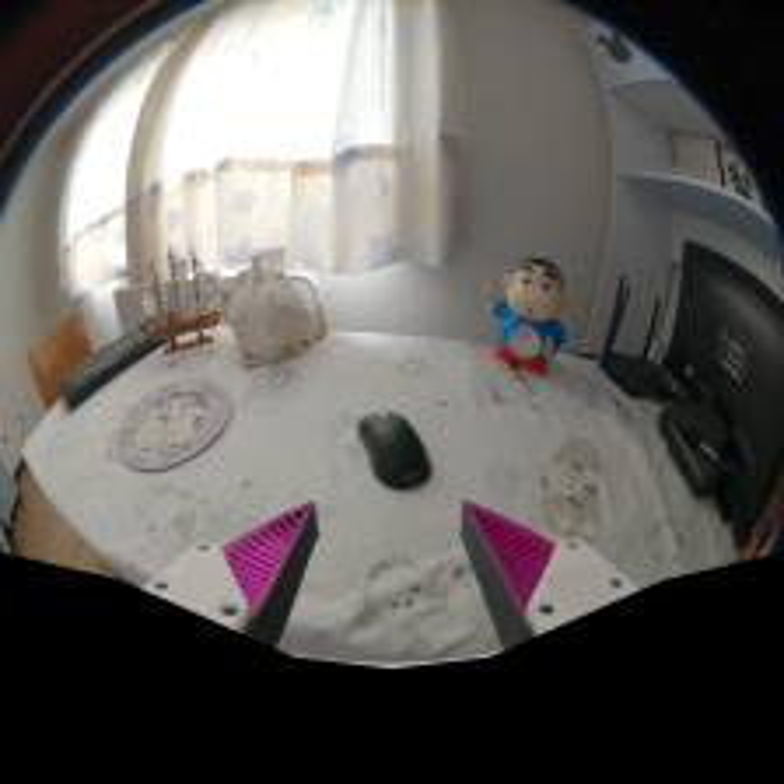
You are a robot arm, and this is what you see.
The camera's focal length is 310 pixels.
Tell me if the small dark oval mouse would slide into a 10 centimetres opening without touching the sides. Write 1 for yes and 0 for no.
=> 1
